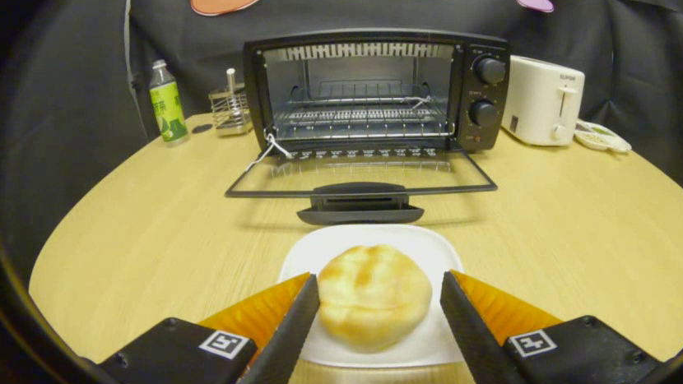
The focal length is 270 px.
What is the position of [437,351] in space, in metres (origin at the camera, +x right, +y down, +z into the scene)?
(0.054, 0.114, 0.130)

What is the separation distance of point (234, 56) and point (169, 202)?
533 mm

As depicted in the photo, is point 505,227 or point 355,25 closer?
point 505,227

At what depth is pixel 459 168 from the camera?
1.050ft

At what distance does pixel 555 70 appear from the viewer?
0.842 ft

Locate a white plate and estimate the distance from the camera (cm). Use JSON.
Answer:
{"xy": [425, 247], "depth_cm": 20.6}

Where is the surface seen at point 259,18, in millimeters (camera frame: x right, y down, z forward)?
(-244, -522, 554)

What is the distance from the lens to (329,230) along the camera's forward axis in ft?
0.755

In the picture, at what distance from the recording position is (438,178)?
0.304m

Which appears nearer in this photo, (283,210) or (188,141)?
(283,210)

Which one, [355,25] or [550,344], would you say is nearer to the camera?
[550,344]

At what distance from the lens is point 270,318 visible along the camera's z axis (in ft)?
0.332

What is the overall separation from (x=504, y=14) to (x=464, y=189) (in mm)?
729

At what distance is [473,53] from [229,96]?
0.404 m

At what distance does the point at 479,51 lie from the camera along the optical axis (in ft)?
0.772

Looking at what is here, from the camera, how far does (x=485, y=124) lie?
0.936ft

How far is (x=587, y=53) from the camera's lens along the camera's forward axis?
0.500 m

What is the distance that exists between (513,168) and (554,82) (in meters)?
0.171
